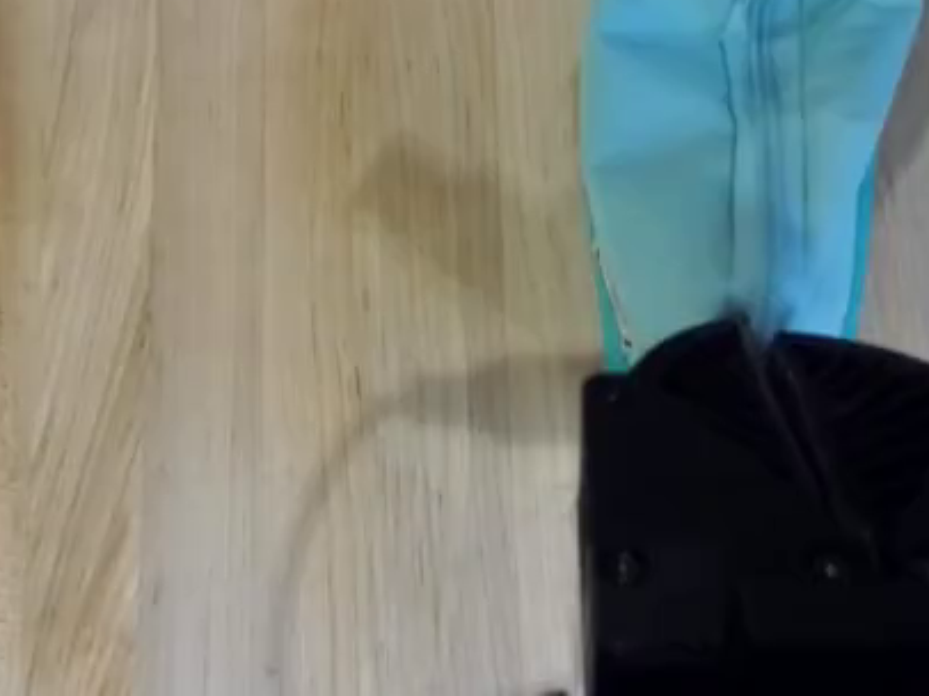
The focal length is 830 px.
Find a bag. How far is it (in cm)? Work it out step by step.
Position in the image: (742, 124)
Edges: (581, 106), (878, 146)
Size in the image = √((878 - 581)² + (146 - 106)²) = 300 px
Real size ≈ 7.9 cm
Distance from the camera = focal length × real size / size in the image = 830 × 7.9 / 300 = 21.9 cm
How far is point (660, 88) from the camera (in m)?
0.221
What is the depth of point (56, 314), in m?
0.322
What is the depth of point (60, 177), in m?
0.333
